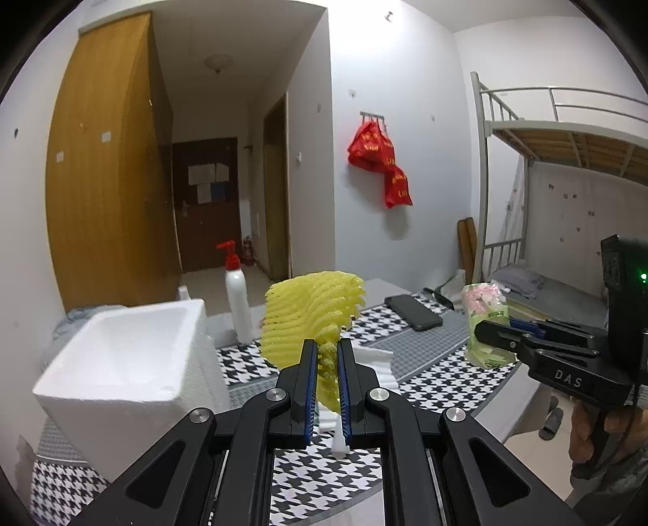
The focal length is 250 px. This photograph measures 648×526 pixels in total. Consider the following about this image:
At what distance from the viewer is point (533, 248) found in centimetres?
162.8

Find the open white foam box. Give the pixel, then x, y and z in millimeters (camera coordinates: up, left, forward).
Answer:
[122, 364], at (-114, 279, 242)

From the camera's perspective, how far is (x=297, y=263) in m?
2.195

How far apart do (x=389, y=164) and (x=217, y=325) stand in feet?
4.580

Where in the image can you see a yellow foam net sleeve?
(312,316)

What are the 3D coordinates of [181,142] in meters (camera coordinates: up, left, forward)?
(2.097, 2.175, 2.867)

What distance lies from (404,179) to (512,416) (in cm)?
158.7

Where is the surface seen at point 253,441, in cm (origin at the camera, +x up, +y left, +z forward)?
(-4.1, 1.9, 5.3)

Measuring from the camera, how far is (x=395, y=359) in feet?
1.357

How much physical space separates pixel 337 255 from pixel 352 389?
151.9 cm

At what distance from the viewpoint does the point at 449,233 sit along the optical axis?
206.4 cm

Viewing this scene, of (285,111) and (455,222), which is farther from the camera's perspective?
(455,222)

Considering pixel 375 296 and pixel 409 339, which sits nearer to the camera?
pixel 409 339

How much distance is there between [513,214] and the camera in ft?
5.777

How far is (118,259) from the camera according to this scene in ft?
3.423

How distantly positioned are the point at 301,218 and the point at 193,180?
93.91 inches

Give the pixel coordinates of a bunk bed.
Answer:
(555, 127)

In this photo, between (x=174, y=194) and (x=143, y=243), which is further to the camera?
(x=174, y=194)

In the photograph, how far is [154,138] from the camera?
1.679 m

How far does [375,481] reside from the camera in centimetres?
20.1
